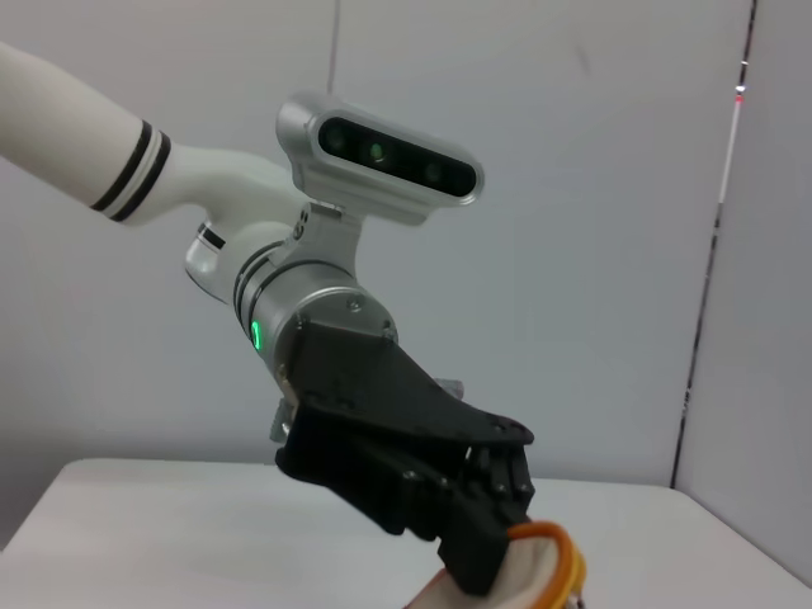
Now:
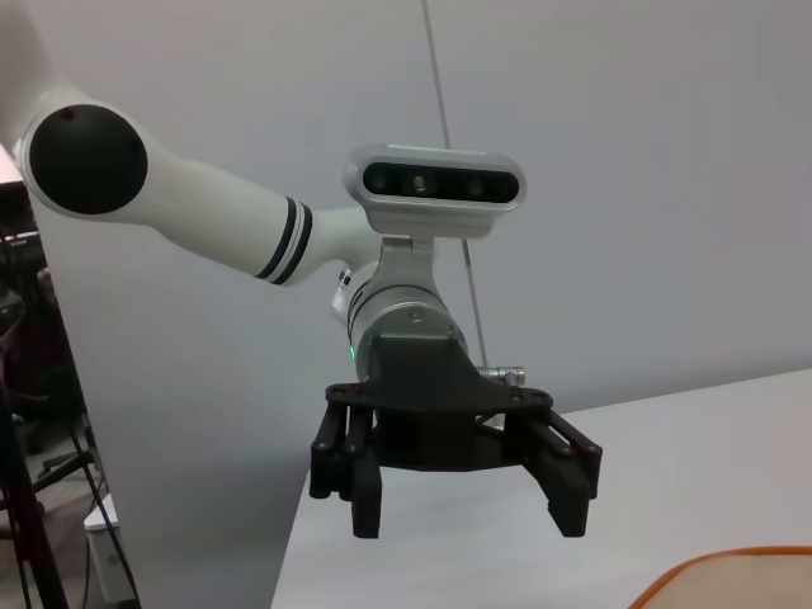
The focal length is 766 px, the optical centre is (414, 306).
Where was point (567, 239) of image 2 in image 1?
[408, 292]
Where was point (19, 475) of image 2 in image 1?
out of view
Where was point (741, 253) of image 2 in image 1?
[564, 352]
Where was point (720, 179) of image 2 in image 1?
[563, 277]
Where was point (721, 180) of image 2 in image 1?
[564, 279]
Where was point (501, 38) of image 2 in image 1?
[398, 75]
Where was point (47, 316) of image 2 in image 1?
out of view
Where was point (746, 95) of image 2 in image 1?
[607, 207]
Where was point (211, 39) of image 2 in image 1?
out of view
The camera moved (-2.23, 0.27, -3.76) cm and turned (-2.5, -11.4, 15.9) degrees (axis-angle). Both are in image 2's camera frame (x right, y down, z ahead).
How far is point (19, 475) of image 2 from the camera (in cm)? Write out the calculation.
Match in image 1: out of view, so can't triangulate
Estimated depth ≈ 132.1 cm
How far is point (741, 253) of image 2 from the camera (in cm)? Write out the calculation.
Match in image 1: (564, 352)
Lens distortion: small
Without the rotation = (564, 352) rotated by (2.5, 11.4, -15.9) degrees = (732, 253)
Disparity in x = 732 − 741 = -9 px, too small to triangulate
Estimated depth ≈ 83.3 cm
